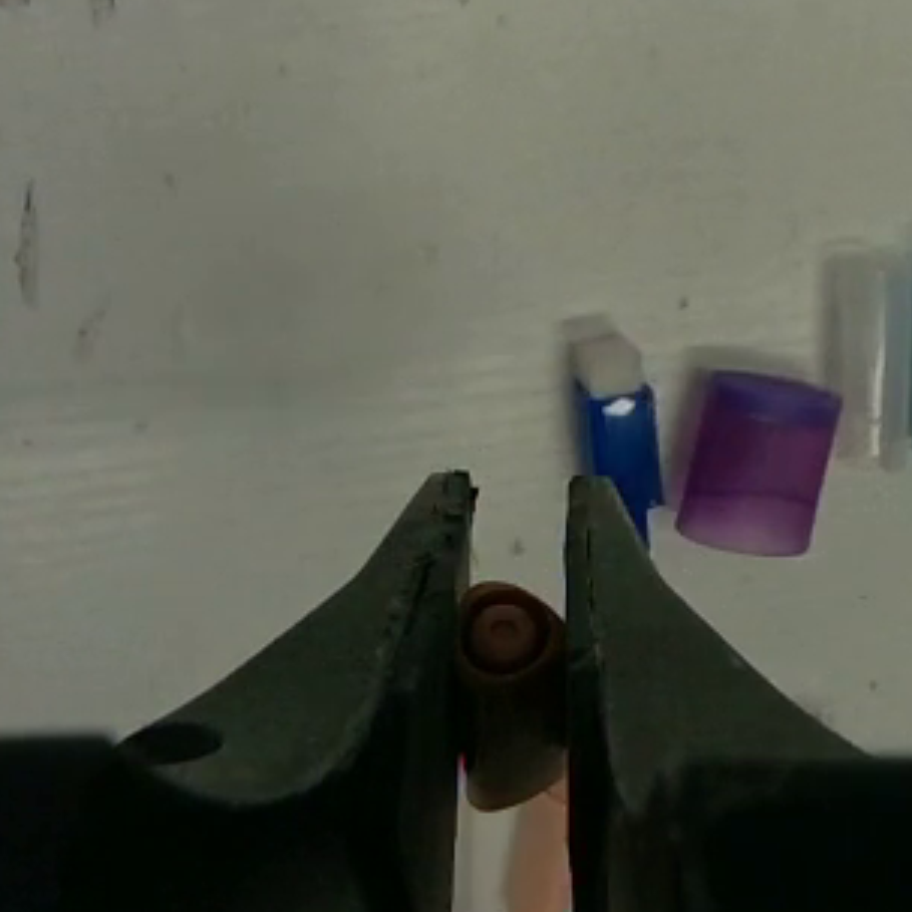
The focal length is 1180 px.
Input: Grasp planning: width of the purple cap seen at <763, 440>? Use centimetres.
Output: 2.5
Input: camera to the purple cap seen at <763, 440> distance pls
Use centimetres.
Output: 21.2
